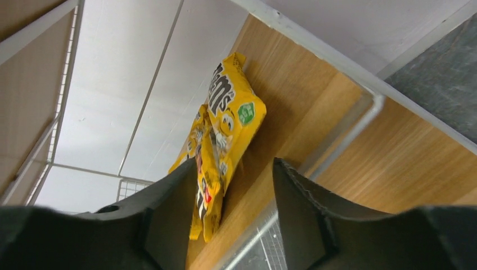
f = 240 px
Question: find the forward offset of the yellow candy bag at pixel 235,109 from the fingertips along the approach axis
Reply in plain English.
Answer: The gripper's remaining advance to be level with the yellow candy bag at pixel 235,109 is 3.4 centimetres.

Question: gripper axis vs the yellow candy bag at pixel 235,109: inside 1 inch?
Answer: yep

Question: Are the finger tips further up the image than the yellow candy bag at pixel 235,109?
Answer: Nope.

